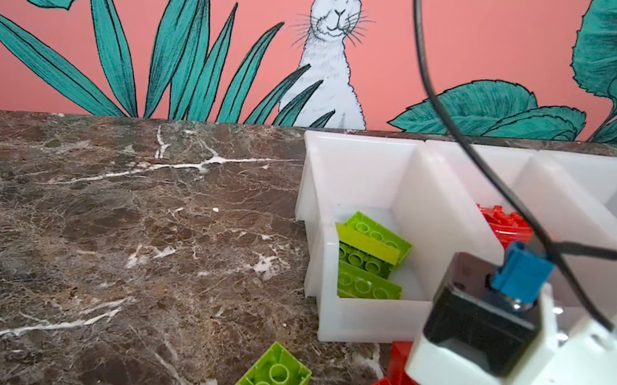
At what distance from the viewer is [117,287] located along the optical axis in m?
0.288

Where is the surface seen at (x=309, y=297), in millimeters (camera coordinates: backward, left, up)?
(-320, 1, -85)

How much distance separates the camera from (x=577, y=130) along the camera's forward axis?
69.6 centimetres

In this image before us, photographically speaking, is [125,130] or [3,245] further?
[125,130]

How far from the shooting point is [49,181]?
1.199 ft

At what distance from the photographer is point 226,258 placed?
0.334m

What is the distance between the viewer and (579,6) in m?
0.573

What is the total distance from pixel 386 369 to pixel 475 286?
6.74 inches

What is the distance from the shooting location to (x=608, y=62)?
63.4 centimetres

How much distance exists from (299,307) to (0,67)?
0.469 metres

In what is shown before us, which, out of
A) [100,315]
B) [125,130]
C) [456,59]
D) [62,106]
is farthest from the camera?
[456,59]

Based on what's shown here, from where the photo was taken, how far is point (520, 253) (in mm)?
134

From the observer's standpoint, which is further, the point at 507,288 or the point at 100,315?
the point at 100,315

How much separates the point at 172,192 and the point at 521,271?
333 millimetres

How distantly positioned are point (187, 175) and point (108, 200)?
0.286 ft

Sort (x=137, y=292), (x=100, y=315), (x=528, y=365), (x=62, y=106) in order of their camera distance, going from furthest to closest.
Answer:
(x=62, y=106) > (x=137, y=292) > (x=100, y=315) > (x=528, y=365)

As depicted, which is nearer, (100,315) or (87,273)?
(100,315)

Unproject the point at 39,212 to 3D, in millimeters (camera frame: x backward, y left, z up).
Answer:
(-331, 256, -18)

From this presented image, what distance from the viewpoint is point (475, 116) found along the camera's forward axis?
0.639 metres

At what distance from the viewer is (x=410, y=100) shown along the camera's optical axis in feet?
1.971

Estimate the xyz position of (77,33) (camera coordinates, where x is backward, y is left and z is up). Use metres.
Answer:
(-0.448, 0.284, 0.182)

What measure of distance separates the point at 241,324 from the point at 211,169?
19.8cm

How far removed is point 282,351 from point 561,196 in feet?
0.952
